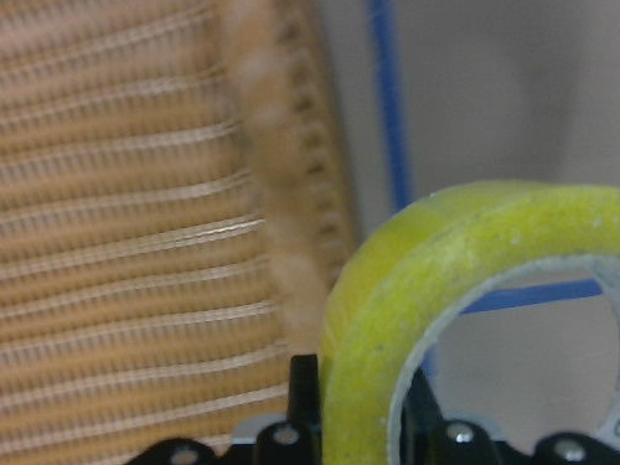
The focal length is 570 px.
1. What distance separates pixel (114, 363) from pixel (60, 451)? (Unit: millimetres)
54
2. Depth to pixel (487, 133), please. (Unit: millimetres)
267
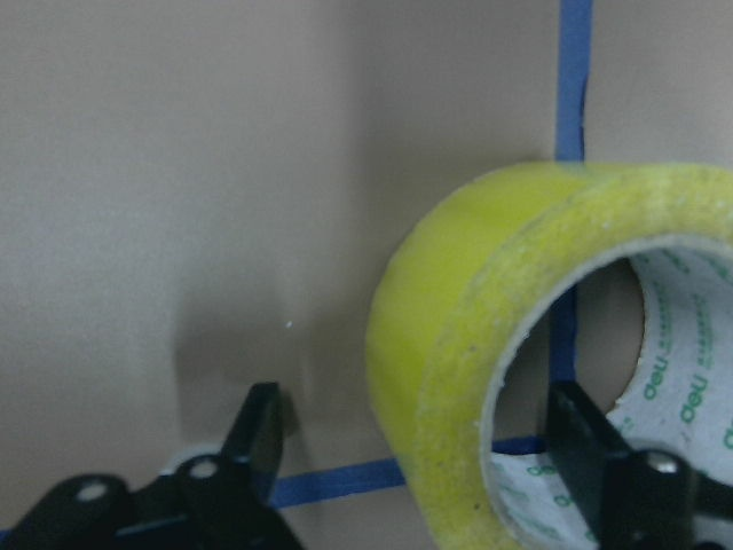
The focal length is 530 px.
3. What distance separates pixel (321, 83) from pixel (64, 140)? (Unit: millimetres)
62
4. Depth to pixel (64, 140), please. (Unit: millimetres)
122
